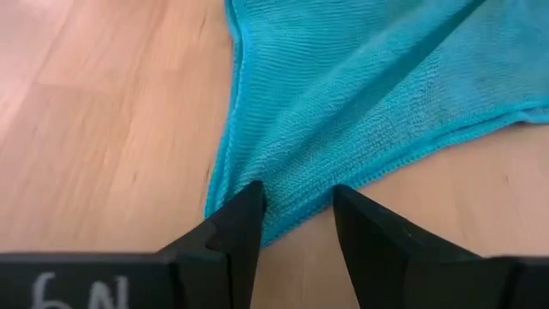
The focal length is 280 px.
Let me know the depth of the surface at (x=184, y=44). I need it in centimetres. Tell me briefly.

The surface at (x=184, y=44) appears at a camera distance of 13.5cm.

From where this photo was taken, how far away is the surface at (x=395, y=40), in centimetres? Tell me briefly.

The depth of the surface at (x=395, y=40) is 13.8cm.

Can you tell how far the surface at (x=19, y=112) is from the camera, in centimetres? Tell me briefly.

Measured from the camera, the surface at (x=19, y=112) is 11.7cm away.

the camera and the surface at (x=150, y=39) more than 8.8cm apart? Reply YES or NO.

YES.

